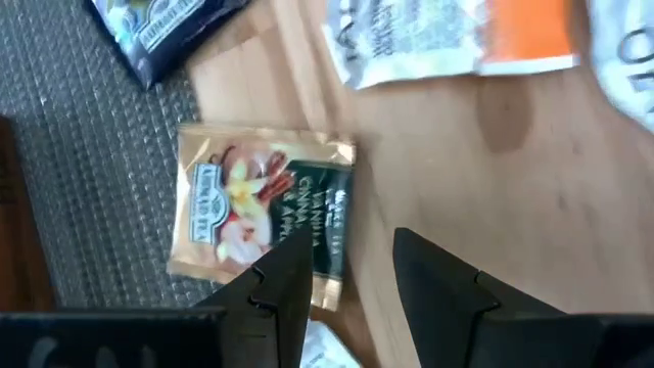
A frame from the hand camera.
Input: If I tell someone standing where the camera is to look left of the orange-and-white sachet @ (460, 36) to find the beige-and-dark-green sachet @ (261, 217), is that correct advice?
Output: yes
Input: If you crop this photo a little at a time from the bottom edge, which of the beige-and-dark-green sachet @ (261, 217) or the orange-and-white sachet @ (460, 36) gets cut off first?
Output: the beige-and-dark-green sachet
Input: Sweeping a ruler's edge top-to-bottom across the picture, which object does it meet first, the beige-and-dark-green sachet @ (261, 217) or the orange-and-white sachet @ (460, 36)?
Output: the orange-and-white sachet
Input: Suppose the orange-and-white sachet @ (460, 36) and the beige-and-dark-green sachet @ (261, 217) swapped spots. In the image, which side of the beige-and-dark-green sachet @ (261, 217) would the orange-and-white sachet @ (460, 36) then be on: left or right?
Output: left
